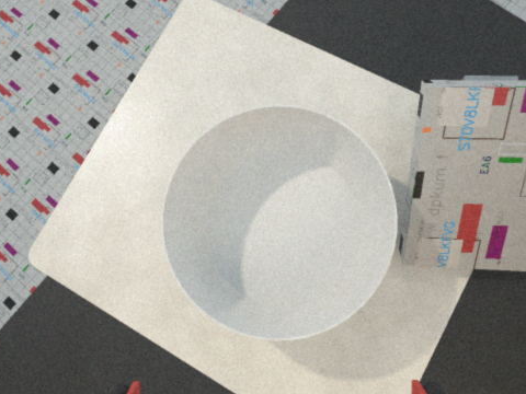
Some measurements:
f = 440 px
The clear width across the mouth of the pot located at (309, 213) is 21.7 cm.
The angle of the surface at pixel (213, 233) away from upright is 90°.
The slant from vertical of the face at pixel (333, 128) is 2°.
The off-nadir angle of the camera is 10°.
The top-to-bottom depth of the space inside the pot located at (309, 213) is 9.9 cm.
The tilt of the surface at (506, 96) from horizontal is 36°.
